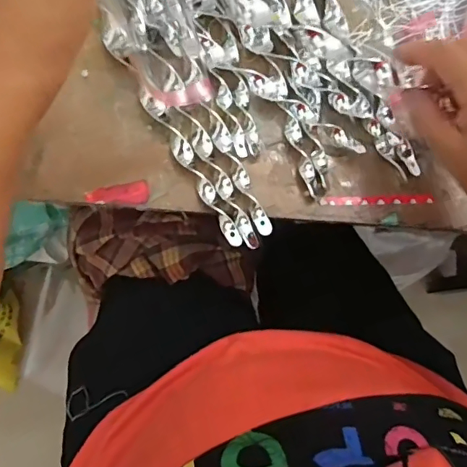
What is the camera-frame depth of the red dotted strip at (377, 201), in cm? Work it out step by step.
Edge pixels: (320, 202), (433, 199)
Physical span parallel to the image plane ≈ 8.8 cm
Span in pixels = sqrt((433 - 320)^2 + (202 - 199)^2) = 113 px
Focal length ≈ 490 px
Depth = focal length * physical span / span in pixels = 490 * 8.8 / 113 = 38.2 cm
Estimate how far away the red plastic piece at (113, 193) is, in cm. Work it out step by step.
Edge pixels: (86, 201), (149, 190)
Physical span parallel to the image plane ≈ 5.0 cm
Span in pixels = sqrt((149 - 86)^2 + (201 - 190)^2) = 64 px
Depth = focal length * physical span / span in pixels = 490 * 5.0 / 64 = 38.3 cm
